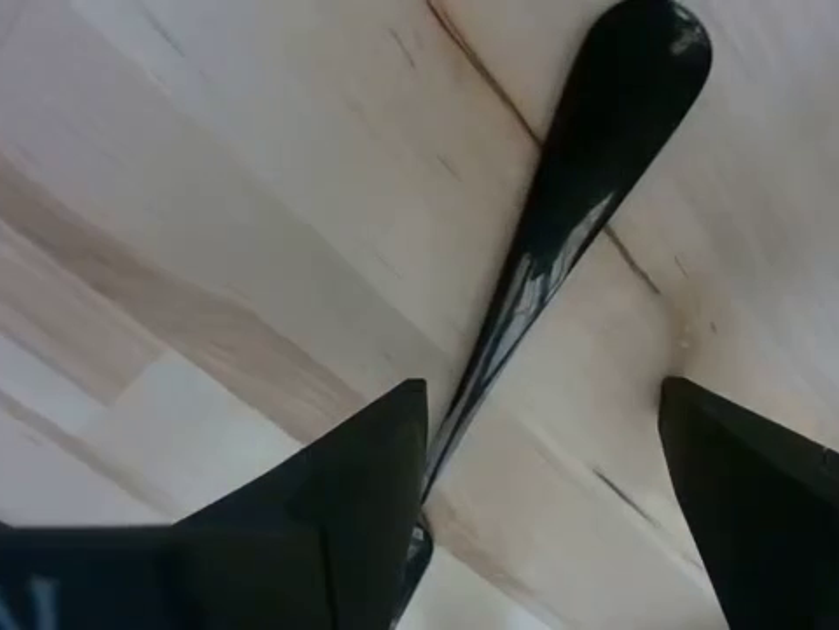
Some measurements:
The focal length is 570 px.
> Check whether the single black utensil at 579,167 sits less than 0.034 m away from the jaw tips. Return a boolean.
False
